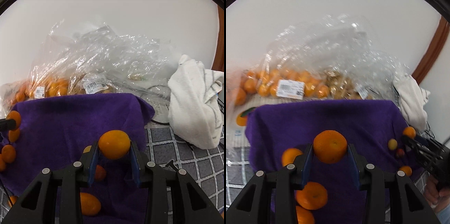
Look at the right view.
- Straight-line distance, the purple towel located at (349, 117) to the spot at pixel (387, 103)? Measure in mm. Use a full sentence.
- The actual distance between the purple towel located at (349, 117) and the spot at pixel (387, 103) is close to 124 millimetres.
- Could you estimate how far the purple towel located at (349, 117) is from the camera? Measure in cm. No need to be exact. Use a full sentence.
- Measured from the camera, the purple towel located at (349, 117) is 22 centimetres away.
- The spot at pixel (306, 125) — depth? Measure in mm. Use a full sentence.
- In camera coordinates, the spot at pixel (306, 125) has a depth of 180 millimetres.
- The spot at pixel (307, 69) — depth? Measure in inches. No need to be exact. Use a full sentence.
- Along the camera's viewing axis, the spot at pixel (307, 69) is 9 inches out.
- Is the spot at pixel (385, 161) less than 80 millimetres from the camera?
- Nope
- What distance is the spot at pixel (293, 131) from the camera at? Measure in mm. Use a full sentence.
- The camera is separated from the spot at pixel (293, 131) by 166 millimetres.
